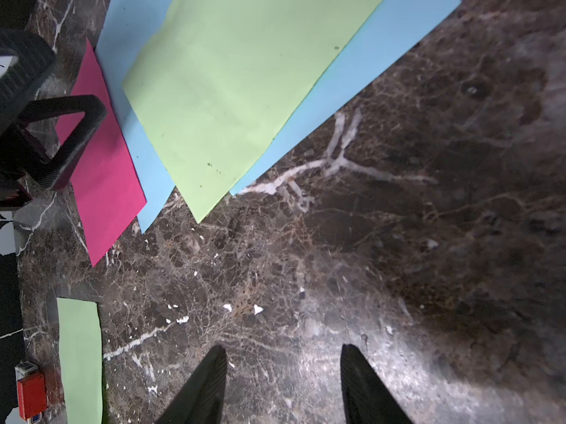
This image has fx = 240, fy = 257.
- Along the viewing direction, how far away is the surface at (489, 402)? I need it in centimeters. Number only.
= 9.9
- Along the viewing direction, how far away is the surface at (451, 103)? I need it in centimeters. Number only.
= 10.5
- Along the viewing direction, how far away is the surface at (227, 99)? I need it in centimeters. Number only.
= 17.0
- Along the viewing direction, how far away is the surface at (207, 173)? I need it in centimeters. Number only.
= 18.5
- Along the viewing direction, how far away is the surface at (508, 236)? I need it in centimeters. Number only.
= 9.6
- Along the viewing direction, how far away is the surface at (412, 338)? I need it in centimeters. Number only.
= 11.4
